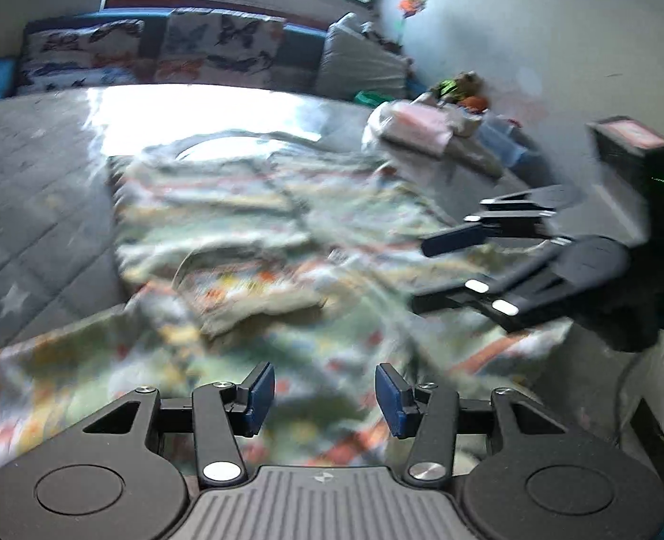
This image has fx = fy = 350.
point (x=457, y=192) depth (from camera): 484 mm
foreground pick, point (x=50, y=141) vs point (x=35, y=354): point (x=35, y=354)
closer to camera (point (x=211, y=294) vs point (x=569, y=60)): point (x=211, y=294)
Euclidean distance point (x=569, y=60) to point (x=31, y=265): 2188 mm
point (x=35, y=354) ↔ point (x=211, y=294) distance: 111 mm
viewer distance to point (x=590, y=91): 1280 mm
